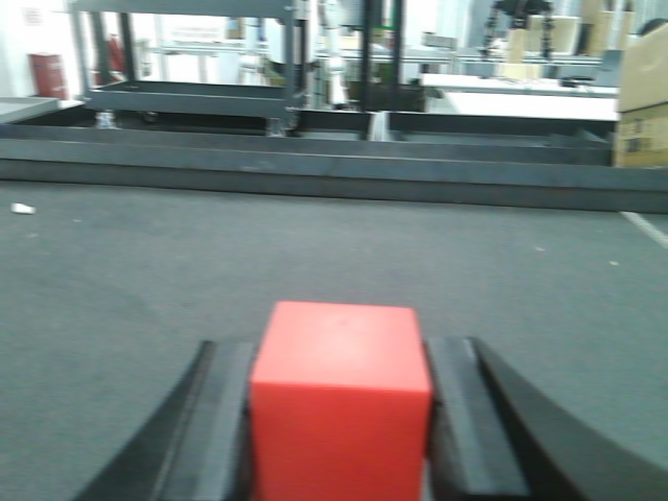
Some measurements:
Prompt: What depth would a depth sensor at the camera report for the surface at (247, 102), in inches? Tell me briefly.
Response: About 62.2 inches.

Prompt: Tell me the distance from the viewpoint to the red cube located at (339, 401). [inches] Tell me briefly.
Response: 3.7 inches.

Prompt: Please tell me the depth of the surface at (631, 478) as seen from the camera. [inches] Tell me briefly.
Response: About 2.7 inches from the camera.

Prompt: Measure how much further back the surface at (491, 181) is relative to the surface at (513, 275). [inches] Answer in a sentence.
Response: The surface at (491, 181) sits 8.2 inches further back.

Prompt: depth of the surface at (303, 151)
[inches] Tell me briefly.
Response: 45.2 inches, roughly.

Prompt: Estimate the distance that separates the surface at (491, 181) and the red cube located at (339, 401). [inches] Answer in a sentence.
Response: I'd say 33.1 inches.

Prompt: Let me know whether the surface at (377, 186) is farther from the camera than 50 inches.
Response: no

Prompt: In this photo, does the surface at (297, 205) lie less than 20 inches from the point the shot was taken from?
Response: no

